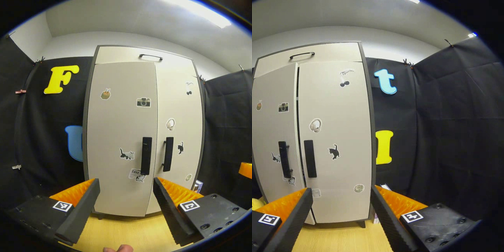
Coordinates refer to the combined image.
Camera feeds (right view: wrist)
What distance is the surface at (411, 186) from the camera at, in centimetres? 116.4 centimetres
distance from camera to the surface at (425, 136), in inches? 43.7 inches
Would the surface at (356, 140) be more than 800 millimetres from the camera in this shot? no
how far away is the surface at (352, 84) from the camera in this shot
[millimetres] 438 millimetres
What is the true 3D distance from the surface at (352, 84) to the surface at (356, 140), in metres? 0.238 metres
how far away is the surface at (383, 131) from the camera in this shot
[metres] 1.070 metres
